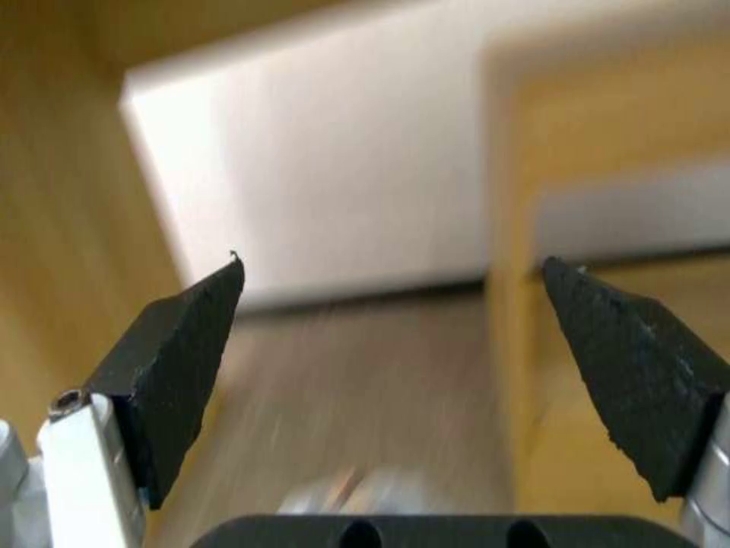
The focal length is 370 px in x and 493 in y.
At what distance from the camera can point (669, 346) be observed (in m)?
0.08

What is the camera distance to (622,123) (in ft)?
1.04

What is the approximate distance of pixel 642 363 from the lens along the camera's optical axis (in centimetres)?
8.4

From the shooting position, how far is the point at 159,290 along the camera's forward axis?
0.66 metres

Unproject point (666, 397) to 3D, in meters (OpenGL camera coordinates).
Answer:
(0.065, -0.021, -0.078)

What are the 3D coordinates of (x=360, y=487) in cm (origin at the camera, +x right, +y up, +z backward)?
(-0.8, -26.7, -59.6)

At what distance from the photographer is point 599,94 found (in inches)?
12.31

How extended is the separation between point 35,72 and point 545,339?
0.71 meters

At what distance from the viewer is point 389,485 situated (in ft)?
1.93

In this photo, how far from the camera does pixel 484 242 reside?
896mm

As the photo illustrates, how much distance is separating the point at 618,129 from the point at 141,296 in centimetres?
69.1

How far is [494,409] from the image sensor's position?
0.66 m

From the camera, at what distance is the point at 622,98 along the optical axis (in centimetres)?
31.0

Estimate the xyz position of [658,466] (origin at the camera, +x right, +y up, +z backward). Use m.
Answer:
(0.065, -0.033, -0.081)
